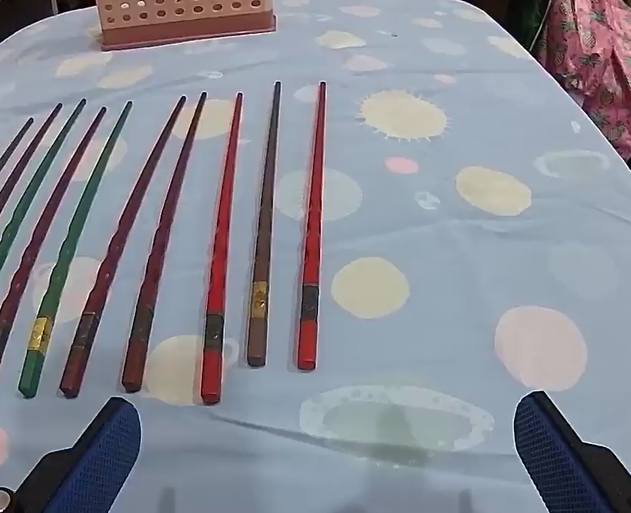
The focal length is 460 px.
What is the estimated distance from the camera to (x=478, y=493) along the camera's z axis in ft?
0.48

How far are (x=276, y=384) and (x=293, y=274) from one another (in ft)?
0.19

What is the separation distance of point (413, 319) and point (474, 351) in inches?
1.20

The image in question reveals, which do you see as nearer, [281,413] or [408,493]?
[408,493]

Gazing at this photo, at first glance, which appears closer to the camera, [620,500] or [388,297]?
[620,500]

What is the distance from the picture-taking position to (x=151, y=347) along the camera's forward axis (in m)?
0.19

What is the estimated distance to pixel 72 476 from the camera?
0.07 m

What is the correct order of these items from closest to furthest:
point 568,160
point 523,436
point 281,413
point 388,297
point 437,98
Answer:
point 523,436 → point 281,413 → point 388,297 → point 568,160 → point 437,98

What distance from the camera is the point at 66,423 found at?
0.16 meters

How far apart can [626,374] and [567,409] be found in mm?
41

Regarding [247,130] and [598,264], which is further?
[247,130]

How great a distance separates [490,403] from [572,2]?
3.580ft

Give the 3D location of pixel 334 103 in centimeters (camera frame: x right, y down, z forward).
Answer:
(1.3, -11.1, 32.6)

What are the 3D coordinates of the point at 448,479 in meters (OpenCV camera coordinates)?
(0.048, 0.081, 0.150)

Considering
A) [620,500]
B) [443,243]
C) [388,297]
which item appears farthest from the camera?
[443,243]

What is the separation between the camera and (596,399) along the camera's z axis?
0.17 m

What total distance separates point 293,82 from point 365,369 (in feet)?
0.82

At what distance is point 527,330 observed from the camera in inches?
7.69

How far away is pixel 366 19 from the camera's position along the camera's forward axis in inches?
18.42

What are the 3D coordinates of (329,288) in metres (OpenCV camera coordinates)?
(0.006, 0.015, 0.211)

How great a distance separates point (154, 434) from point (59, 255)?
0.383ft

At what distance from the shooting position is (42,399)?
0.546ft

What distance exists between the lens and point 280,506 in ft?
0.47
